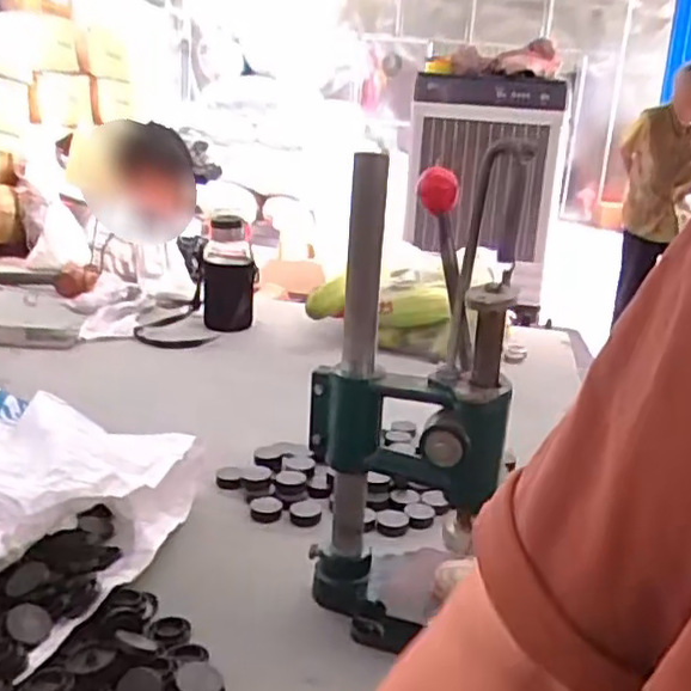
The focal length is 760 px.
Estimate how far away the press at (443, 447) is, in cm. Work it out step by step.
Endpoints: (385, 154), (340, 613)
Physical size ~ 37.9 cm
Size in the image = sqrt((385 - 340)**2 + (613 - 154)**2) = 461 px
Distance from the camera = focal length * physical size / size in the image = 760 * 37.9 / 461 = 62.5 cm
